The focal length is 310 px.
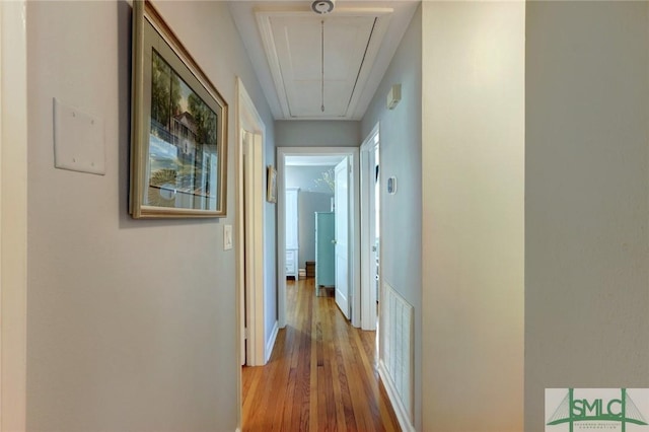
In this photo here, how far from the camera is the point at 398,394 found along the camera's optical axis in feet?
6.61

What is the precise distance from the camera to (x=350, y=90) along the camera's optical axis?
104 inches

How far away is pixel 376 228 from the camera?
11.1 ft

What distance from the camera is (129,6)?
74 centimetres

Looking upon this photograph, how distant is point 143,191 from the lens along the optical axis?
0.76 m

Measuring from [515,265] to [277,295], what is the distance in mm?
2449

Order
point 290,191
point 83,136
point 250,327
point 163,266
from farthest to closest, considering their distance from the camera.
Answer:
point 290,191 → point 250,327 → point 163,266 → point 83,136

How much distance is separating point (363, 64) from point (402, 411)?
7.54 feet

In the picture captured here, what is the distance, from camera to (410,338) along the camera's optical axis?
1.74m

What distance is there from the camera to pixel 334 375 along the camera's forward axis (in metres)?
2.48

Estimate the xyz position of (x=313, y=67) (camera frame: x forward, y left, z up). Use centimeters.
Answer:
(223, 8, 107)

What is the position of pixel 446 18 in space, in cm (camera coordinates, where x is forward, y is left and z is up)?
(154, -61, 98)

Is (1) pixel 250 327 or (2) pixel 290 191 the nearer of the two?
(1) pixel 250 327

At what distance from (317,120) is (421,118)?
2048mm

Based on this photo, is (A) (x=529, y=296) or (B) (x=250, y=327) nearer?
(A) (x=529, y=296)

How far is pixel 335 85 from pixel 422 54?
111cm

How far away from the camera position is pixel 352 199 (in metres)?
3.48

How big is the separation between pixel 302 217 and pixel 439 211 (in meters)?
4.94

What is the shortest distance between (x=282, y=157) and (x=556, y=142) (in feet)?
9.69

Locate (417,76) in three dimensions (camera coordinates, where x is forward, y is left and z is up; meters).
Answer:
(1.62, -0.49, 0.73)

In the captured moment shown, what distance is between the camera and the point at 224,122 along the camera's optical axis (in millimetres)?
1418

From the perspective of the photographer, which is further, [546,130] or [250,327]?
[250,327]

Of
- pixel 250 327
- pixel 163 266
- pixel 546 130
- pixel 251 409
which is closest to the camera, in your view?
pixel 546 130
